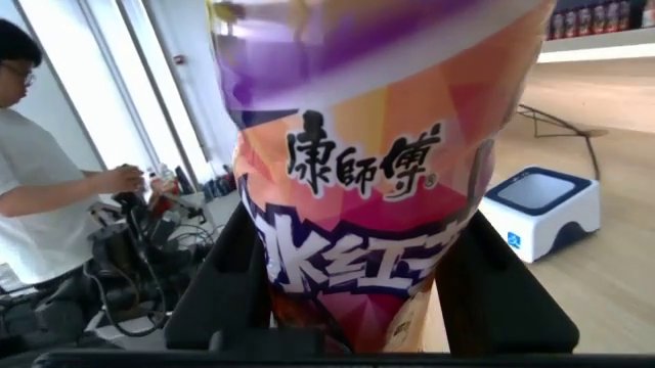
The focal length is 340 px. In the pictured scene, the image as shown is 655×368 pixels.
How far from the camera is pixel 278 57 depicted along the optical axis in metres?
0.05

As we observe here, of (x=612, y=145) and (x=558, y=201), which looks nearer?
(x=558, y=201)

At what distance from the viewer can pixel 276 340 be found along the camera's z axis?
2.41 inches

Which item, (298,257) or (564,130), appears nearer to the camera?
(298,257)

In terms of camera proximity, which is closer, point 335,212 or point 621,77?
point 335,212

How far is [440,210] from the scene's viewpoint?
0.224ft

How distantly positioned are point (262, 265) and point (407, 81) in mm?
54

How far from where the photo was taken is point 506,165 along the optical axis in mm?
621

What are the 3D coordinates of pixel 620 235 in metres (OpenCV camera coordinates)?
(0.336, 0.061, 0.386)

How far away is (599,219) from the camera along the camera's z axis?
40.8 centimetres

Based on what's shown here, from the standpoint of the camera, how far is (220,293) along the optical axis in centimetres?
7.2

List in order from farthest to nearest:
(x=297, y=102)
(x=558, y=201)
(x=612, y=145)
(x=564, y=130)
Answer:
(x=564, y=130) → (x=612, y=145) → (x=558, y=201) → (x=297, y=102)

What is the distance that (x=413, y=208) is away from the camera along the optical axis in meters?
0.07

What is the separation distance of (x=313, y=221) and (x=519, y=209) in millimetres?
394

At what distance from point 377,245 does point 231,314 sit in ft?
0.11

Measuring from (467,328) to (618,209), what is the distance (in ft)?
1.59

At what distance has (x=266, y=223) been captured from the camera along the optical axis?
0.07 m

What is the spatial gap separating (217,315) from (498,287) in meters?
0.06

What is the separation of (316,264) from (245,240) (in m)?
0.02

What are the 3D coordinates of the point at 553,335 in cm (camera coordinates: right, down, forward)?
(4.3, 2.9, 6.4)

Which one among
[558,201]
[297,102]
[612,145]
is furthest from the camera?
[612,145]

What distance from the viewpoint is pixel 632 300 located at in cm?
31.1

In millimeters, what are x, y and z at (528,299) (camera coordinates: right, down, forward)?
(43, 25, 72)
